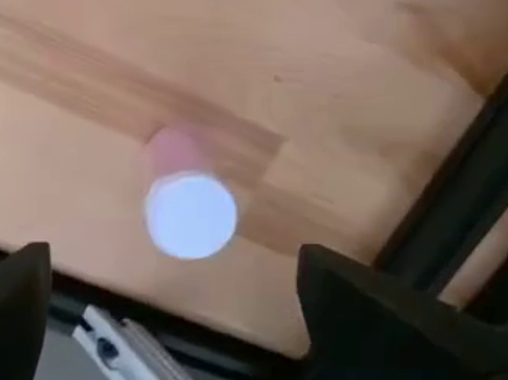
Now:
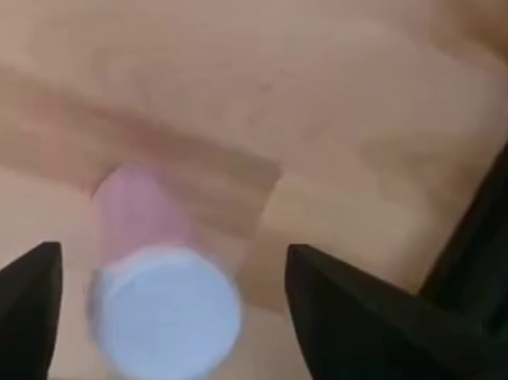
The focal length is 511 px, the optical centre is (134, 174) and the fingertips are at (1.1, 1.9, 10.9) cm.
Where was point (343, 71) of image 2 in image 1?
[338, 73]
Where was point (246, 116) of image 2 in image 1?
[262, 100]
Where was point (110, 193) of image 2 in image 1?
[158, 143]
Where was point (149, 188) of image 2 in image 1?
[186, 142]
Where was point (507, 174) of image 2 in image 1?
[457, 162]
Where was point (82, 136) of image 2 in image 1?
[143, 103]
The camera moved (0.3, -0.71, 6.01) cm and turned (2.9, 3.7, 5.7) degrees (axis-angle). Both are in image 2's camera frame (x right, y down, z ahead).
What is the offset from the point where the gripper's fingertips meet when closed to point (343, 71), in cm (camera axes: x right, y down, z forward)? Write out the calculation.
Same point in image 1: (338, 73)
Lens distortion: small
With the camera's turn undone = (338, 73) rotated by (-2.9, -3.7, -5.7) degrees = (290, 84)
Parallax in x = 290 - 343 = -53 px
Pixels from centre = 290 - 134 = 156 px
Depth = (focal length * move right - pixels from centre * move ahead) / parallax = (511 * 0.3 - 156 * 6.01) / (-53) = (153.3 - 937.56) / (-53) = -784.26 / (-53) = 14.8 cm
Right of the camera = (x - centre x) * depth / focal length = (343 - 134) * 14.8 / 511 = 6.1 cm
Down from the camera = (y - centre y) * depth / focal length = (71 - 174) * 14.8 / 511 = -3.0 cm
From the fingertips = (right, down, depth) - fingertips = (6.1, -3.0, 14.8) - (1.1, 1.9, 10.9) = (5.0, -4.9, 3.9) cm
Is that point where the fingertips would close? no
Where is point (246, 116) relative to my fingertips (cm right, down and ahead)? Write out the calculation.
Same point in image 1: (262, 100)
Lens distortion: small
With the camera's turn undone = (262, 100) rotated by (-2.9, -3.7, -5.7) degrees = (220, 117)
Parallax in x = 220 - 246 = -26 px
Pixels from centre = 220 - 134 = 86 px
Depth = (focal length * move right - pixels from centre * move ahead) / parallax = (511 * 0.3 - 86 * 6.01) / (-26) = (153.3 - 516.86) / (-26) = -363.56 / (-26) = 14.0 cm
Right of the camera = (x - centre x) * depth / focal length = (246 - 134) * 14.0 / 511 = 3.1 cm
Down from the camera = (y - centre y) * depth / focal length = (116 - 174) * 14.0 / 511 = -1.6 cm
From the fingertips = (right, down, depth) - fingertips = (3.1, -1.6, 14.0) - (1.1, 1.9, 10.9) = (2.0, -3.5, 3.1) cm
Is that point where the fingertips would close? no
